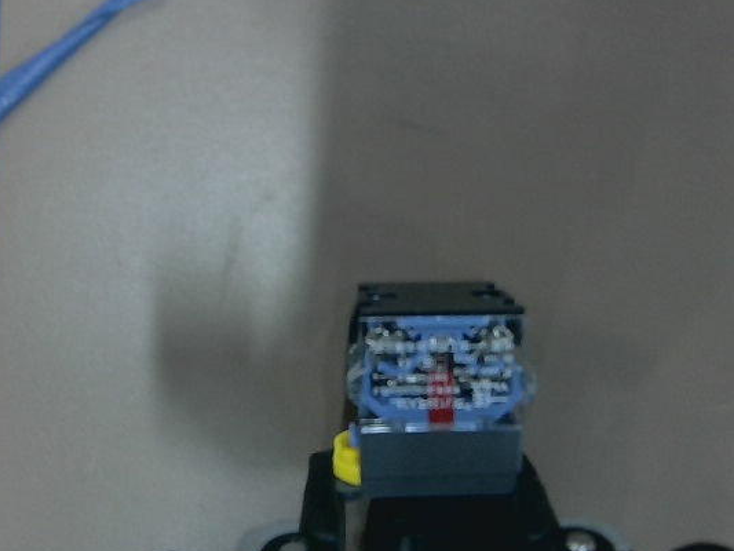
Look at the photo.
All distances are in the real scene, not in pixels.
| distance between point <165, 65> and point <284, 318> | 6.3 centimetres |
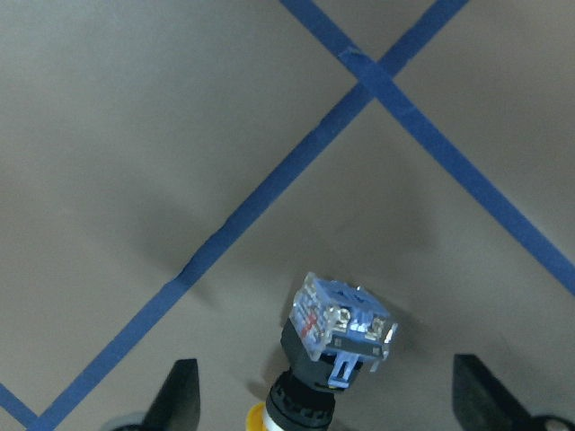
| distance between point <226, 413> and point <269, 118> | 14.6 centimetres |
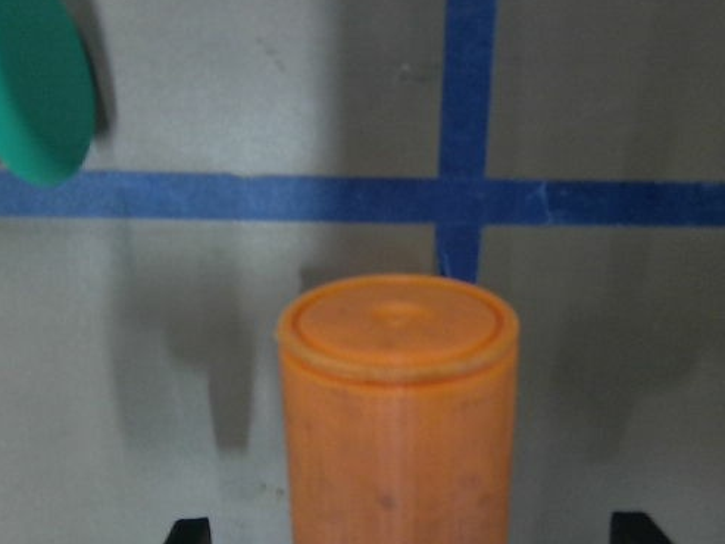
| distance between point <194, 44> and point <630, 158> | 9.4 centimetres |
